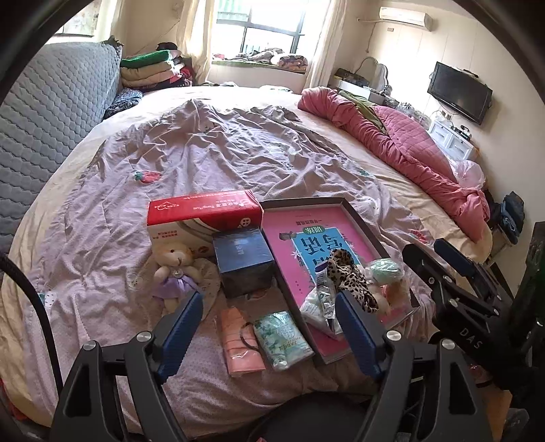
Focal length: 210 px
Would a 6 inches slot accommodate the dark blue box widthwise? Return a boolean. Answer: true
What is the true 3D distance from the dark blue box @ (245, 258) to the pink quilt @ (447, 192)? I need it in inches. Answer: 34.2 inches
